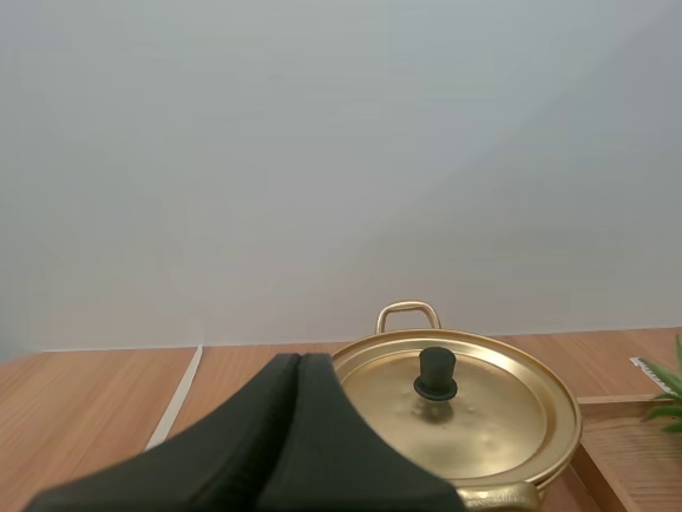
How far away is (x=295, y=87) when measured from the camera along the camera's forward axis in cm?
42.4

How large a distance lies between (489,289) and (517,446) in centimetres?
26.2

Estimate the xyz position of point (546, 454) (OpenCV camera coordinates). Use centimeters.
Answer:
(11.0, 10.6, 23.9)

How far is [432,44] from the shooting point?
0.411 metres

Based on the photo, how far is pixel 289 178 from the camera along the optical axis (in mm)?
453

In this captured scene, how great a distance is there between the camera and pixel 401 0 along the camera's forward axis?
39.9 cm

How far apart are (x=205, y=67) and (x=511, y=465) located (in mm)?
396

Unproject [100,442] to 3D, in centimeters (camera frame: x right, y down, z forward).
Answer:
(-19.6, 15.3, 37.4)

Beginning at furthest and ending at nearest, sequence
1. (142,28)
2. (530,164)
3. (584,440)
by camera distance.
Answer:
(530,164)
(142,28)
(584,440)

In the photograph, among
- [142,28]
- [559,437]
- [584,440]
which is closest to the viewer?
[559,437]

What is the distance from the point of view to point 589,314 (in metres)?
0.506

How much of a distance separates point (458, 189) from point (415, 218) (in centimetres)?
5.1

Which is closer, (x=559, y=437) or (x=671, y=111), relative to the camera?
(x=559, y=437)

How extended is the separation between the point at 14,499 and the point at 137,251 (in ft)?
0.773

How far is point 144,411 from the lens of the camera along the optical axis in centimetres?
41.2

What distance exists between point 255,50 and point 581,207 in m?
0.354

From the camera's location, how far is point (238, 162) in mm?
447

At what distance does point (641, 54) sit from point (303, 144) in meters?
0.325

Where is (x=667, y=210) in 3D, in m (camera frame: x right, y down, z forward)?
(0.340, -0.048, 0.466)

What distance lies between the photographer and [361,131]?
43.7cm

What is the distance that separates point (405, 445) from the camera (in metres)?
0.256

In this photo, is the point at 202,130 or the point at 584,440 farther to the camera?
the point at 202,130
